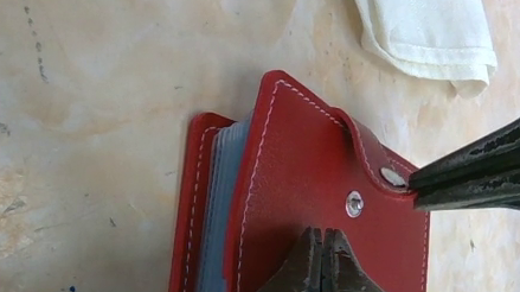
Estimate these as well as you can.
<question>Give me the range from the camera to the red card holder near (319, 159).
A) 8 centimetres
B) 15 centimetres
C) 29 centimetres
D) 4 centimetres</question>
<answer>B</answer>
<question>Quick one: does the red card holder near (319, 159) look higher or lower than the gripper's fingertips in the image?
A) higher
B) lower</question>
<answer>A</answer>
